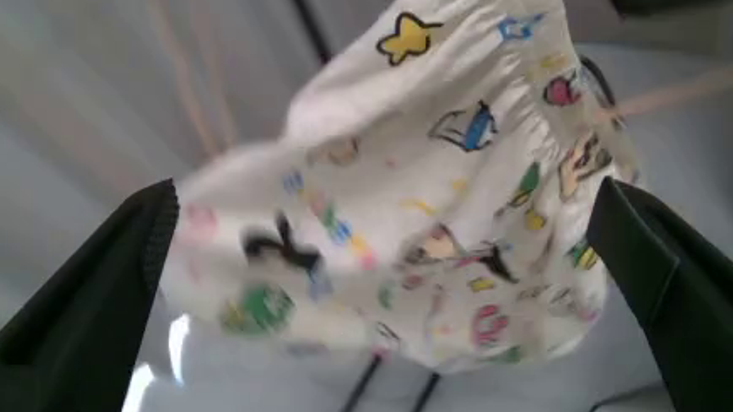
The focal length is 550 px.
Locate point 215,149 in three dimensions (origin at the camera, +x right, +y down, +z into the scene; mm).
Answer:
(-370, -138, 1325)

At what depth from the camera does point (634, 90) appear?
1520 mm

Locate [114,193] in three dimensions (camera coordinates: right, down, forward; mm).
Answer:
(-534, -27, 1133)

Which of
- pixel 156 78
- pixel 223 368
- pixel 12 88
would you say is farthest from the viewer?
pixel 223 368

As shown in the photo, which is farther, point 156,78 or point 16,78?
point 156,78

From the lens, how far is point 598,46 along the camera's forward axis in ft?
5.399

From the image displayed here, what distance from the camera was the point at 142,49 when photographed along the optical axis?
1092 millimetres

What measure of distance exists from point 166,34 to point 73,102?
242 millimetres

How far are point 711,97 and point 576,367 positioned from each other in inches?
31.85

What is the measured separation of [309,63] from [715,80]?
106.1cm

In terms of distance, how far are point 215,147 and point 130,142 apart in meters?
0.231

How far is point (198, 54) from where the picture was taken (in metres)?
1.205

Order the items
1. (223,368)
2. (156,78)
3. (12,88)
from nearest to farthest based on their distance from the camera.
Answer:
(12,88) < (156,78) < (223,368)

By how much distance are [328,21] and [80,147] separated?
0.757 meters

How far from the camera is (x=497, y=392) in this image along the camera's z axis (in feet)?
3.851

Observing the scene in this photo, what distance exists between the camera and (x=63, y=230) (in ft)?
3.501

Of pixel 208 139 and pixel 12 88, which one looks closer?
pixel 12 88

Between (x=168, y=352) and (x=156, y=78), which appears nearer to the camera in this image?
(x=156, y=78)

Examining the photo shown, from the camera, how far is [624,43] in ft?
5.298

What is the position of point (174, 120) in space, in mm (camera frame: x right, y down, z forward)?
(-428, -191, 1205)

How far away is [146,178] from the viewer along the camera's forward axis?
118.6 cm

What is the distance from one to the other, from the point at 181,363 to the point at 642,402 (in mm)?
1071

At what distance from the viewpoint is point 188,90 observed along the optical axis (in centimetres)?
121.2
